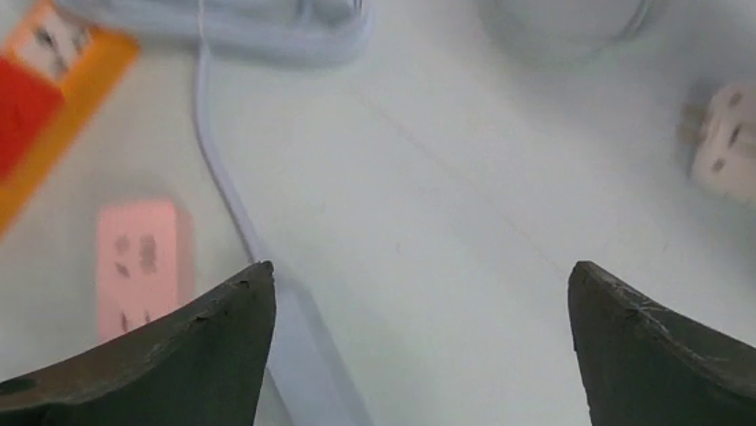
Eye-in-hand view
If I drag the white square plug adaptor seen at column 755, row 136 straight away from the pink plug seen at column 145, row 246, which way does it move in the image, right or left? Answer: right
If the camera rolled a half turn around its lens axis, which side of the image would the white square plug adaptor be on, left or right? Answer: left
Camera's-eye view: which sideways move, left or right, would carry the gripper clear of the pink plug? Answer: right
Which of the white square plug adaptor or the pink plug leaves more empty space between itself and the top of the image? Answer: the pink plug
